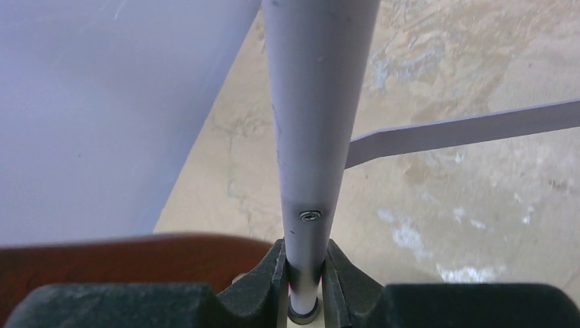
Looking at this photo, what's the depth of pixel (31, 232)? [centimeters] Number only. 35.1
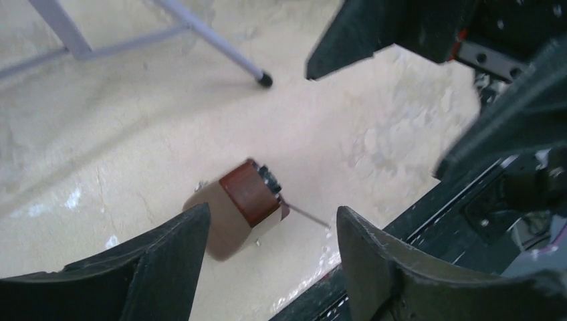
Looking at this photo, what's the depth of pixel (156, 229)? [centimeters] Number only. 10.4
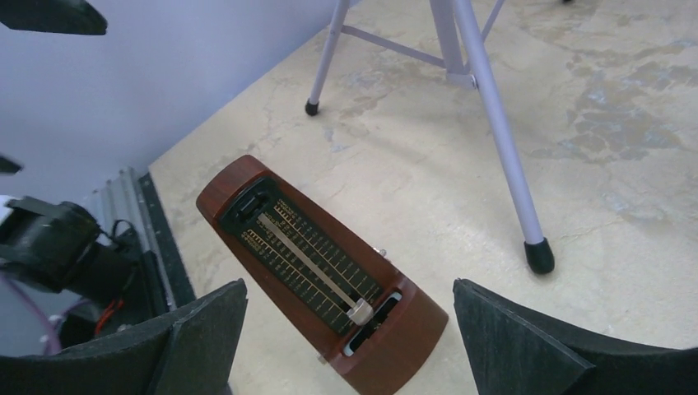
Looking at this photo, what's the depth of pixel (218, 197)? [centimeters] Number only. 16.9
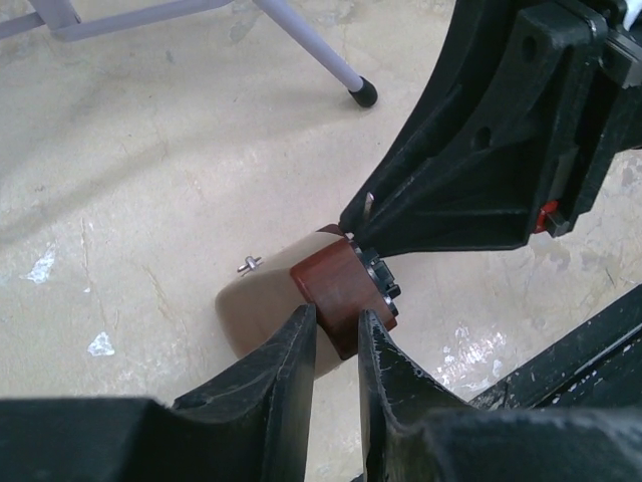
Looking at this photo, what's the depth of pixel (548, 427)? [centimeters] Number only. 3.1
